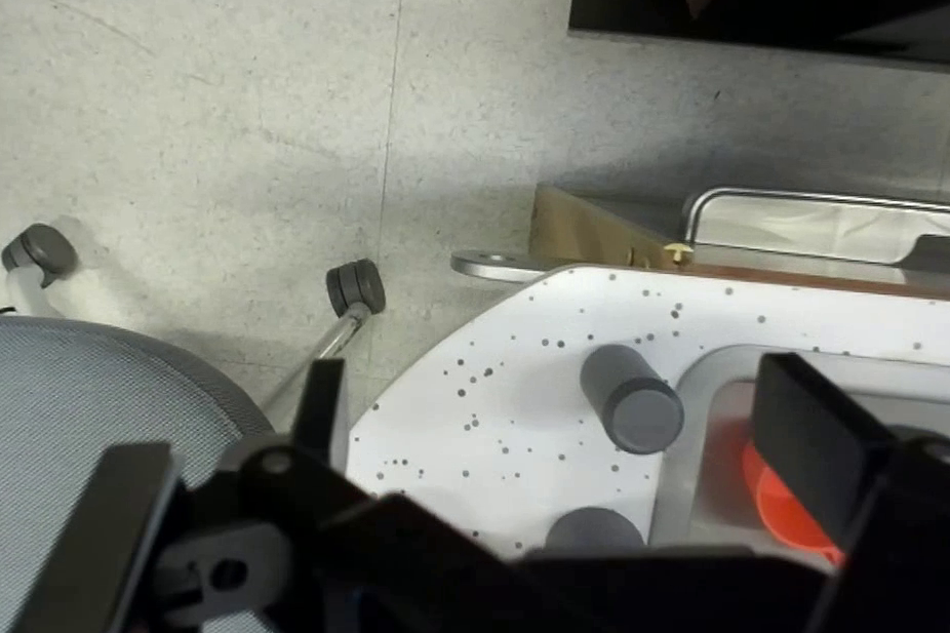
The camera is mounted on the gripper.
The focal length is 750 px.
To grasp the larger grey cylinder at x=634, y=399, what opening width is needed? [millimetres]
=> approximately 25 mm
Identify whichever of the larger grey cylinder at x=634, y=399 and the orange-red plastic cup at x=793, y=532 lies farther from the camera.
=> the orange-red plastic cup
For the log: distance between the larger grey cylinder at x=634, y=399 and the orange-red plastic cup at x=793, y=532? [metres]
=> approximately 0.146 m
